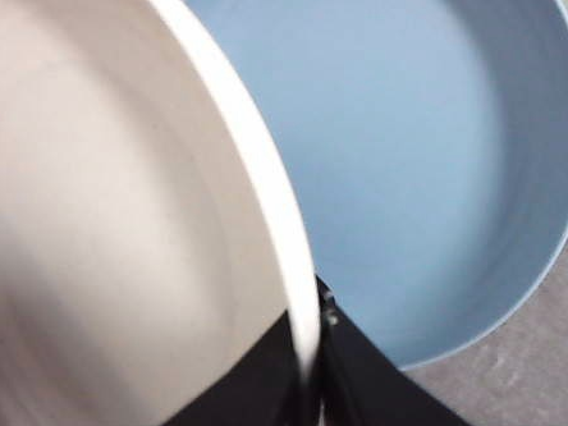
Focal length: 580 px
[request] what depth is the surface at column 457, row 266 at
[reply] about 23.5 cm
[request] Work out how far the yellow plate seen at column 87, row 191 is from the camera's viewpoint.
[reply] about 17.0 cm
[request] Which is farther from the spot the photo was taken from, the surface at column 104, row 422 or the blue plate seen at column 431, row 141?
[reply] the blue plate seen at column 431, row 141
[request] Distance of the surface at column 174, row 302 from camera < 7 cm? Yes or no?
[reply] no
